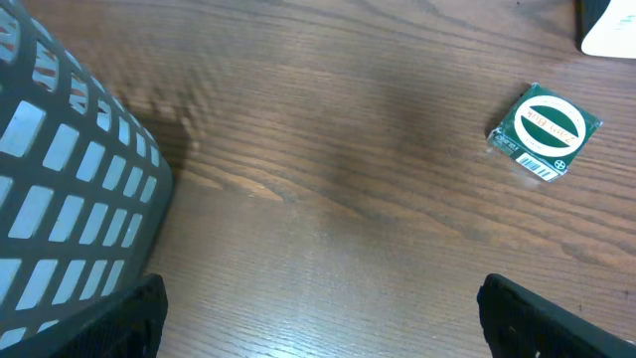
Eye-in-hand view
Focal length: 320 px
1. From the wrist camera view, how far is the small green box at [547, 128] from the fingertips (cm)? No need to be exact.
28 cm.
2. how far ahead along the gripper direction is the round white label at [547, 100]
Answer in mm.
212 mm.
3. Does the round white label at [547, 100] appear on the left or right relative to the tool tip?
Right.
